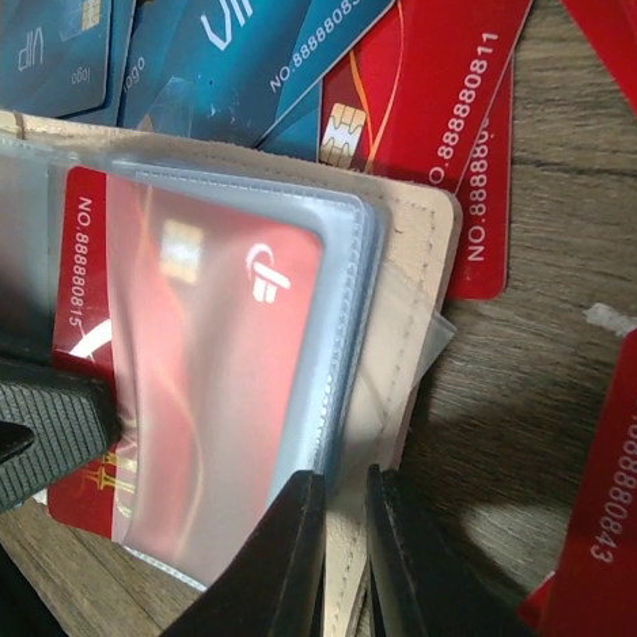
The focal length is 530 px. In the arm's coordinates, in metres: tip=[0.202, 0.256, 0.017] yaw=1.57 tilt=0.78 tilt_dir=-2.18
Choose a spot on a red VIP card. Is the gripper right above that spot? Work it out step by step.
Red VIP card: at (408, 101)
Going straight down, the gripper lands at: (352, 499)
Error right in the picture ≈ 0.011 m
Error up in the picture ≈ 0.070 m
Picture right, in the arm's axes = (cos(yaw), sin(yaw)) = (cos(1.57), sin(1.57)) = (0.001, 1.000)
Picture up, in the arm's axes = (-sin(yaw), cos(yaw)) = (-1.000, 0.001)
Move = error right * picture right + error up * picture up = 0.011 * (0.001, 1.000) + 0.070 * (-1.000, 0.001) = (-0.070, 0.011) m
New position = tip + move = (0.202, 0.256) + (-0.070, 0.011) = (0.132, 0.267) m
Length of the move = sqrt((-0.070)^2 + 0.011^2) = 0.071 m
Lined up (within 0.02 m)? 0.071 >= 0.02, so no
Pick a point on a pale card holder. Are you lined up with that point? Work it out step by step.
Pale card holder: at (425, 215)
Going straight down, the gripper lands at: (352, 499)
Error right in the picture ≈ 0.016 m
Error up in the picture ≈ 0.050 m
Picture right, in the arm's axes = (cos(yaw), sin(yaw)) = (cos(1.57), sin(1.57)) = (0.001, 1.000)
Picture up, in the arm's axes = (-sin(yaw), cos(yaw)) = (-1.000, 0.001)
Move = error right * picture right + error up * picture up = 0.016 * (0.001, 1.000) + 0.050 * (-1.000, 0.001) = (-0.050, 0.016) m
New position = tip + move = (0.202, 0.256) + (-0.050, 0.016) = (0.152, 0.272) m
Length of the move = sqrt((-0.050)^2 + 0.016^2) = 0.052 m
Lined up (within 0.02 m)? 0.052 >= 0.02, so no
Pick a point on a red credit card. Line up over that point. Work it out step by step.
Red credit card: at (480, 276)
Going straight down, the gripper lands at: (352, 499)
Error right in the picture ≈ 0.023 m
Error up in the picture ≈ 0.040 m
Picture right, in the arm's axes = (cos(yaw), sin(yaw)) = (cos(1.57), sin(1.57)) = (0.001, 1.000)
Picture up, in the arm's axes = (-sin(yaw), cos(yaw)) = (-1.000, 0.001)
Move = error right * picture right + error up * picture up = 0.023 * (0.001, 1.000) + 0.040 * (-1.000, 0.001) = (-0.040, 0.023) m
New position = tip + move = (0.202, 0.256) + (-0.040, 0.023) = (0.162, 0.279) m
Length of the move = sqrt((-0.040)^2 + 0.023^2) = 0.046 m
Lined up before the move (within 0.02 m)? 0.046 >= 0.02, so no
